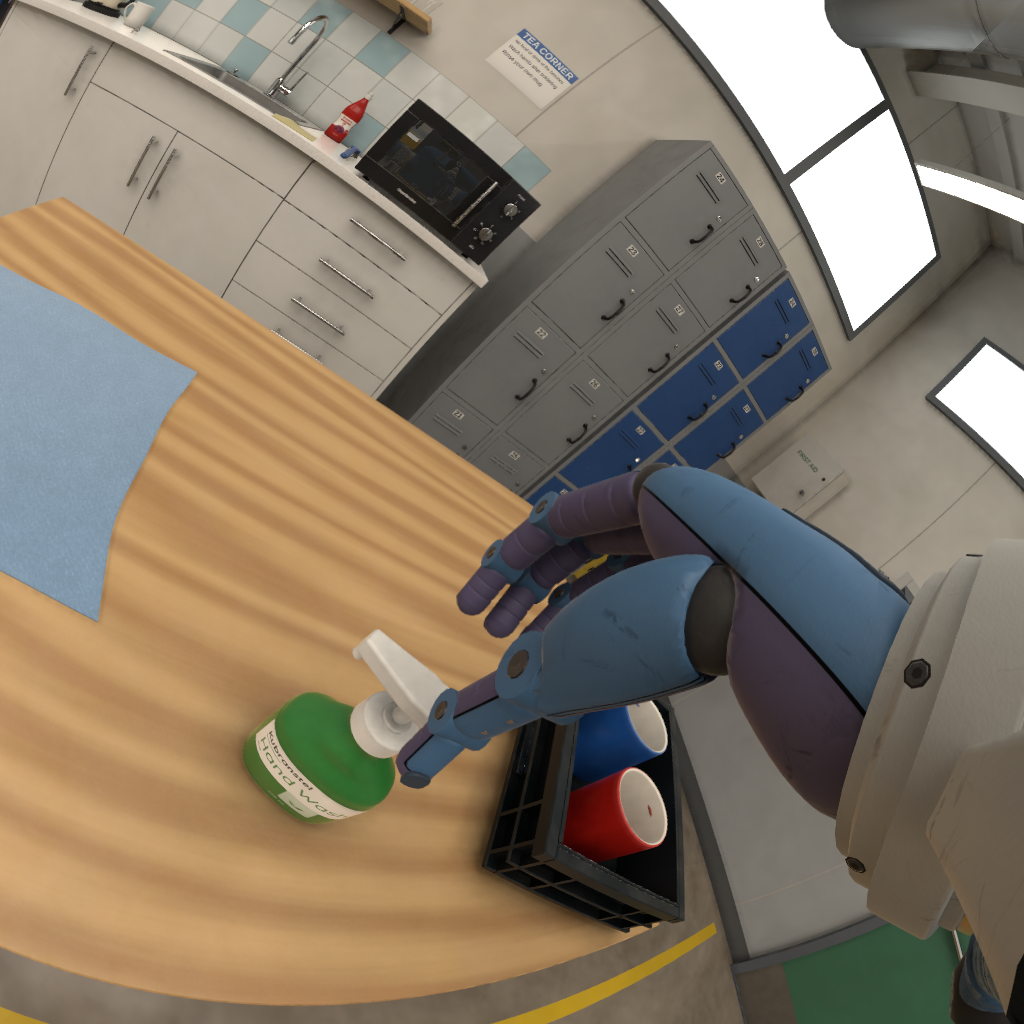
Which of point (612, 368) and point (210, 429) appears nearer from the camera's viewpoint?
point (210, 429)

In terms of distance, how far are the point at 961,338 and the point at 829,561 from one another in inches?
133.01

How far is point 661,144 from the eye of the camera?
1.368 m

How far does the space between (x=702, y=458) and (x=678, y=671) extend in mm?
2157

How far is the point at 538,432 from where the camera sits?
6.001ft

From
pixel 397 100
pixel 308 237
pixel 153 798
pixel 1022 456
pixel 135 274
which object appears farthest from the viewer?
pixel 1022 456

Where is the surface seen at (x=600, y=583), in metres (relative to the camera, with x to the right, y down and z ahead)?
(0.020, 0.016, 0.103)

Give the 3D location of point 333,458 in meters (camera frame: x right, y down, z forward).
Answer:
(-0.204, -0.061, 0.510)

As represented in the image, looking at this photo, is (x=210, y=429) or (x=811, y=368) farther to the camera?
(x=811, y=368)

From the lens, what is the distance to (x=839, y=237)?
5.632 ft

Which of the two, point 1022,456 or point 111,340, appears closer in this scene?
point 111,340

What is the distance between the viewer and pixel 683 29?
1.059 m

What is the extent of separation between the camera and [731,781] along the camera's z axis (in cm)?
191.0

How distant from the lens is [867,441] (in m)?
2.147

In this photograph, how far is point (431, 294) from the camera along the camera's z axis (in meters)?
1.278

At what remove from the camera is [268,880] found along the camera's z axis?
7.62 inches

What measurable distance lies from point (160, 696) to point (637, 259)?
165.7cm

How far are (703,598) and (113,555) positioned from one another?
1.162 feet

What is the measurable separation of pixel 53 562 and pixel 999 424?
3.179m

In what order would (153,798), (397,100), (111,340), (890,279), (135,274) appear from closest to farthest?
(153,798)
(111,340)
(135,274)
(397,100)
(890,279)

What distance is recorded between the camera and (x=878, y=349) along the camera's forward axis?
7.336 ft

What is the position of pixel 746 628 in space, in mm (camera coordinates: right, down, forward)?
(40, 20, 71)

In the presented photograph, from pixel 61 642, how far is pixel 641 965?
1917 mm
